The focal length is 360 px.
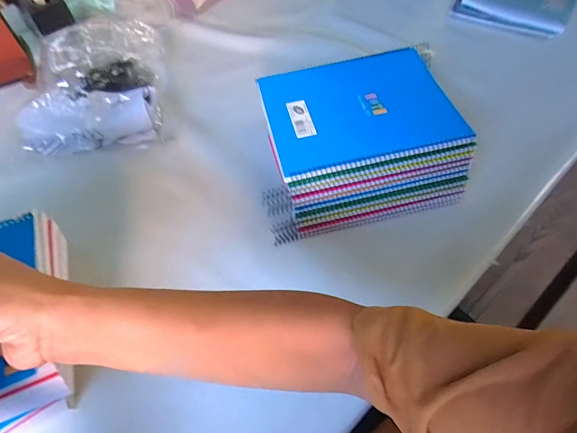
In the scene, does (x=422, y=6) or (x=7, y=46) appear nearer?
(x=7, y=46)

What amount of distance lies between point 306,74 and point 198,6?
644 millimetres

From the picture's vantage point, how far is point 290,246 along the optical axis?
51.4cm

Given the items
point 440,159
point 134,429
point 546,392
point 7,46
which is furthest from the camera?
point 7,46

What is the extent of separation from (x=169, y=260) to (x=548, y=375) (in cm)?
46.3

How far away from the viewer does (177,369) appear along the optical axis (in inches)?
9.66

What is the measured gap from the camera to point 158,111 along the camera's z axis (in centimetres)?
64.8

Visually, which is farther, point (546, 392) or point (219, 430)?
point (219, 430)

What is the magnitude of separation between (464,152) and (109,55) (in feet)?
2.00

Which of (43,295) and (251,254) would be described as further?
(251,254)

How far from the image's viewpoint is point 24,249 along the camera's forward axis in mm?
392

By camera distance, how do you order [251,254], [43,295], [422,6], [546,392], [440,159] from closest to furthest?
1. [546,392]
2. [43,295]
3. [440,159]
4. [251,254]
5. [422,6]

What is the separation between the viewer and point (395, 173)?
18.48 inches

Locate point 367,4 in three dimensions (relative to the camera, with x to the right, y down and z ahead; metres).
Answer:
(0.220, -0.588, 1.008)

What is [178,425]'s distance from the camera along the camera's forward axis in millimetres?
400

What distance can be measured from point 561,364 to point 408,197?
0.35 m

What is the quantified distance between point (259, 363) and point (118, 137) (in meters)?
0.53

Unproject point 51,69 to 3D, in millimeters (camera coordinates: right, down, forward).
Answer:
(-400, -248, 614)

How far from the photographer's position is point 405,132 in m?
0.47

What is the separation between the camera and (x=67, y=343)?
22.0 cm

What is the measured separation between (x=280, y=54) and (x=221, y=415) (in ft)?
2.35

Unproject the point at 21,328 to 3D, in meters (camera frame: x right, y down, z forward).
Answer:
(-0.153, 0.064, 0.208)

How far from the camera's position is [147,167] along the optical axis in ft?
1.94
